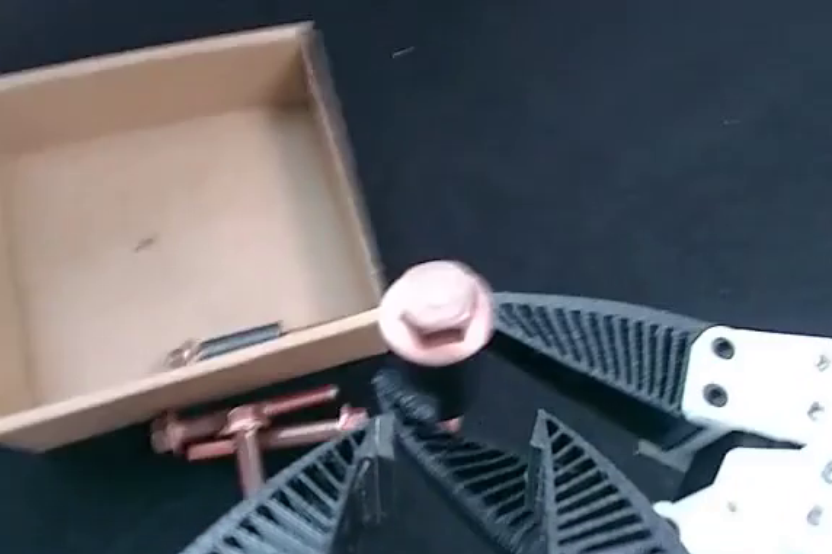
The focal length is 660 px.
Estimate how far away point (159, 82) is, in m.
0.304
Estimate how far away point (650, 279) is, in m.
0.317
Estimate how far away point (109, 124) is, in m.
0.316
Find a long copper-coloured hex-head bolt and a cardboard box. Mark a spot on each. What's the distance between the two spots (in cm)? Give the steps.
Long copper-coloured hex-head bolt: pixel (170, 432), depth: about 26.2 cm
Cardboard box: pixel (181, 204), depth: about 31.3 cm
Gap in the image plane: about 10.2 cm
Depth gap = 31.3 - 26.2 = 5.1 cm
Distance = sqrt(gap in the image plane^2 + depth gap^2) = sqrt(10.2^2 + 5.1^2) = 11.4 cm
